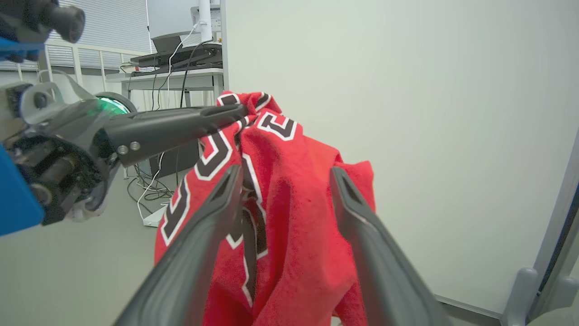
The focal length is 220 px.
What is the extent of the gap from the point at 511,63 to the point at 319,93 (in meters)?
0.45

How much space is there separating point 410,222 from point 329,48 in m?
0.56

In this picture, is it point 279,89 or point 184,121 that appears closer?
point 184,121

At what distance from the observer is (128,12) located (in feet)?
5.95

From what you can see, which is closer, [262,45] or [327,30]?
[327,30]

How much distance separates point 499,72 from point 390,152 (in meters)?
0.30

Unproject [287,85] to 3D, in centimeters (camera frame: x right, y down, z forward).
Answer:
(0.2, -25.3, 73.0)

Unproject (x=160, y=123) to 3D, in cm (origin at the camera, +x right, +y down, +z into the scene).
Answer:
(-7.0, -2.2, 12.2)

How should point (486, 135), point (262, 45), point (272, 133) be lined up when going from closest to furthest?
point (272, 133)
point (486, 135)
point (262, 45)

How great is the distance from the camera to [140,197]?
150.4 cm

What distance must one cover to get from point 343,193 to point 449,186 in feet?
2.08

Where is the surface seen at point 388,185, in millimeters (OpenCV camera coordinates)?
(298, 68, 649)

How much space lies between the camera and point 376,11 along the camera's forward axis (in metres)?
0.56

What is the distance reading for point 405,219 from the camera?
64.8 centimetres

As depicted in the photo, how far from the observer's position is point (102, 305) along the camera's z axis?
0.70 m

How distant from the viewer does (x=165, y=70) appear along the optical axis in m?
1.13

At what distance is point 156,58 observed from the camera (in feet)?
3.78

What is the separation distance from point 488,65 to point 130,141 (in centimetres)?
67.9

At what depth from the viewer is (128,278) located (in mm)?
819

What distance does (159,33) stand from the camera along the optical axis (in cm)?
120.4

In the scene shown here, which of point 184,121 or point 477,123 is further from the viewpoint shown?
point 477,123

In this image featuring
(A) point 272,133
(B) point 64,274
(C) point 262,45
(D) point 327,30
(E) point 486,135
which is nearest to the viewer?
(A) point 272,133

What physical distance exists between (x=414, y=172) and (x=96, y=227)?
1511 millimetres
